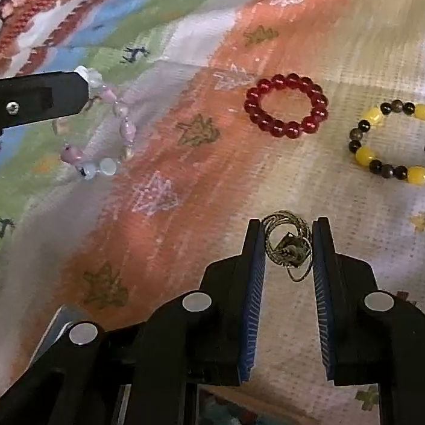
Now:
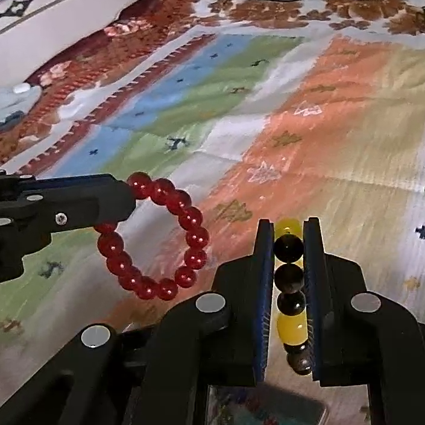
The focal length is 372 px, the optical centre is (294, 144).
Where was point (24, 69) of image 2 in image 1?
out of view
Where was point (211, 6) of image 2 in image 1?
out of view
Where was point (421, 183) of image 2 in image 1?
out of view
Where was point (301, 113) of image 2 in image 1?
[279, 3]
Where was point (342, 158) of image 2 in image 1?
[328, 54]
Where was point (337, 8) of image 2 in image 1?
out of view
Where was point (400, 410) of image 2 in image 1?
on the gripper
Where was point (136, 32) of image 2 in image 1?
out of view
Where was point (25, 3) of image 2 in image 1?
out of view
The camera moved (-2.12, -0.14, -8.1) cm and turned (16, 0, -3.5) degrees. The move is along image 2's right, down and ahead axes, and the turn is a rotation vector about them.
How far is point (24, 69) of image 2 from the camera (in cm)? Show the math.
Same point in image 1: out of view, so can't triangulate
Depth ≈ 82.3 cm
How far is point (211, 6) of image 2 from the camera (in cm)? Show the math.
Same point in image 1: out of view, so can't triangulate
Depth ≈ 100.9 cm
